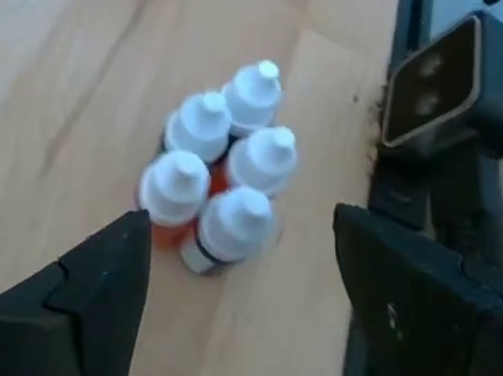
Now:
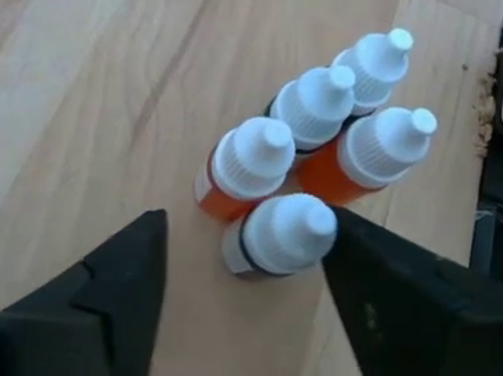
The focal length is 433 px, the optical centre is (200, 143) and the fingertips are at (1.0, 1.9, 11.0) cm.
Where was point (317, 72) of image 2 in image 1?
[196, 98]
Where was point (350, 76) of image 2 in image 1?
[221, 100]
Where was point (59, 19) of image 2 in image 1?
out of view
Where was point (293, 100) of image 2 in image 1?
[178, 123]
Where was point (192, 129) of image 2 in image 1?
[103, 152]
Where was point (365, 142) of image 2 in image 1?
[242, 159]
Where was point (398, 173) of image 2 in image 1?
[273, 186]
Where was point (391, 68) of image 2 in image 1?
[264, 95]
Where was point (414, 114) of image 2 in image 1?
[276, 133]
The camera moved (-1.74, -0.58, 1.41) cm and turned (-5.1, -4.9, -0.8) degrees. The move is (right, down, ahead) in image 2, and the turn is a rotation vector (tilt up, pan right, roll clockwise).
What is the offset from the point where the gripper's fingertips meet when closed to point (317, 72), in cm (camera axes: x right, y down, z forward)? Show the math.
In image 1: (196, 98)
Lens distortion: small
With the camera's turn undone = (196, 98) rotated by (5.1, 4.9, 0.8) degrees = (234, 59)
Disparity in x = 234 - 317 = -83 px
Pixels from centre = 234 - 200 = 34 px
Depth = (focal length × move right - pixels from centre × move ahead) / disparity = (433 × (-1.74) - 34 × 1.41) / (-83) = (-753.42 - 47.94) / (-83) = -801.36 / (-83) = 9.7 cm
Right of the camera = (x - centre x) × depth / focal length = (317 - 200) × 9.7 / 433 = 2.6 cm
Down from the camera = (y - centre y) × depth / focal length = (72 - 143) × 9.7 / 433 = -1.6 cm
Offset = (right, down, depth) - fingertips = (2.6, -1.6, 9.7) - (1.0, 1.9, 11.0) = (1.6, -3.5, -1.3) cm
Between the fingers? no
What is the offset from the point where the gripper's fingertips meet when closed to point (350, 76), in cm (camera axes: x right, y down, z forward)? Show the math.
In image 1: (221, 100)
Lens distortion: small
With the camera's turn undone = (221, 100) rotated by (5.1, 4.9, 0.8) degrees = (260, 61)
Disparity in x = 260 - 350 = -90 px
Pixels from centre = 260 - 200 = 60 px
Depth = (focal length × move right - pixels from centre × move ahead) / disparity = (433 × (-1.74) - 60 × 1.41) / (-90) = (-753.42 - 84.6) / (-90) = -838.02 / (-90) = 9.3 cm
Right of the camera = (x - centre x) × depth / focal length = (350 - 200) × 9.3 / 433 = 3.2 cm
Down from the camera = (y - centre y) × depth / focal length = (76 - 143) × 9.3 / 433 = -1.4 cm
Offset = (right, down, depth) - fingertips = (3.2, -1.4, 9.3) - (1.0, 1.9, 11.0) = (2.2, -3.3, -1.7) cm
Between the fingers? no
